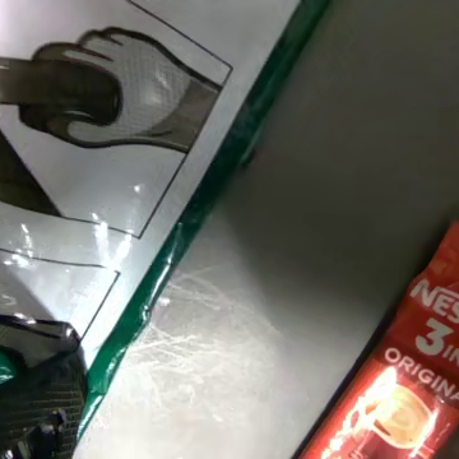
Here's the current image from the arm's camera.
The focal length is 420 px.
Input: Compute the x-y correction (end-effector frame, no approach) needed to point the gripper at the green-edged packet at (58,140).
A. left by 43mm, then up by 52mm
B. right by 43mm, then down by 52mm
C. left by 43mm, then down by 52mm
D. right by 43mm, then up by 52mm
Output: A.
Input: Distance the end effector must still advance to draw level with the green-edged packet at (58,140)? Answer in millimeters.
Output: 11mm.
